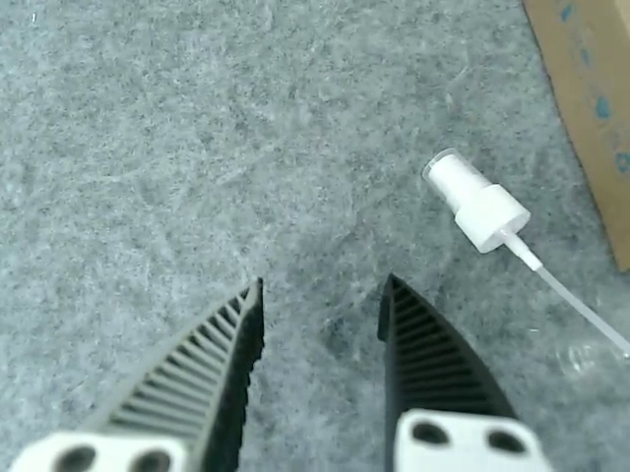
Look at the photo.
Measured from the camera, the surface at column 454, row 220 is 18 cm away.
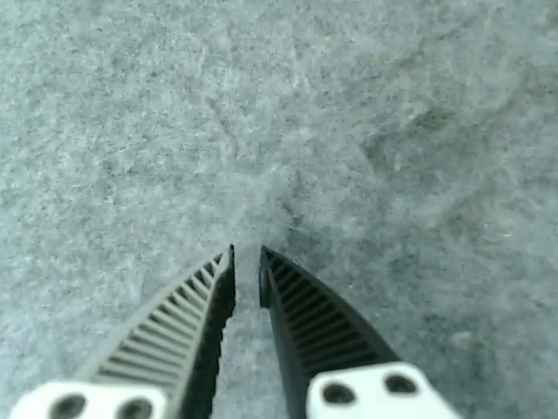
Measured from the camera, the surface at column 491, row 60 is 15 cm away.
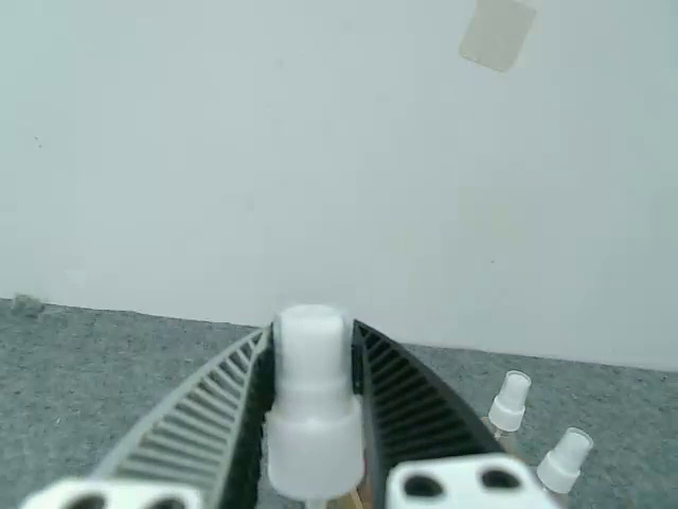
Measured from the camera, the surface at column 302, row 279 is 64 cm away.
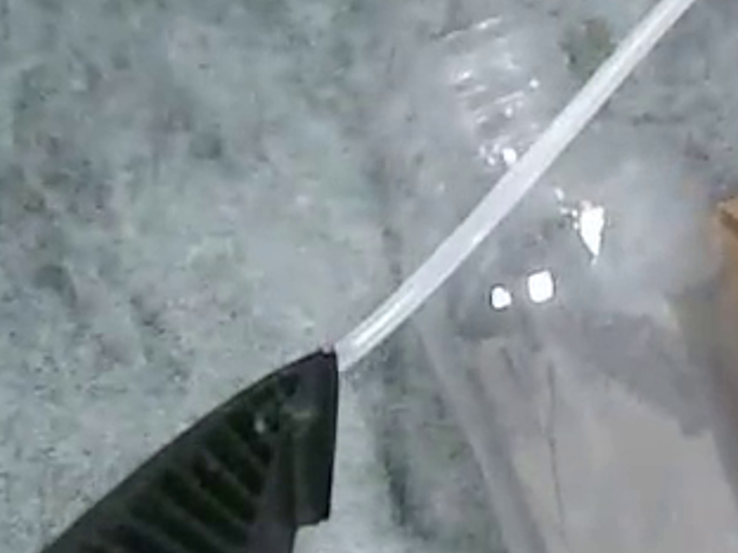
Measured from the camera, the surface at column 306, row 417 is 12 cm away.
